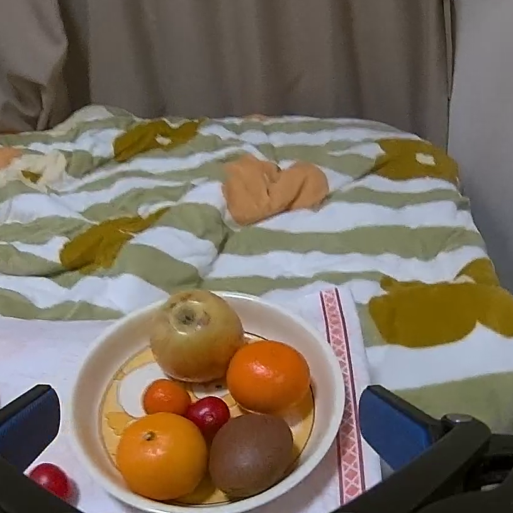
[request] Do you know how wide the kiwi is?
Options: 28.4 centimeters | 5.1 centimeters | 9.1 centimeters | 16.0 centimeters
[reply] 5.1 centimeters
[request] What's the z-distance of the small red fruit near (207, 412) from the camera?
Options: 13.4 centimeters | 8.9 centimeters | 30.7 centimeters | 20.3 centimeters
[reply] 30.7 centimeters
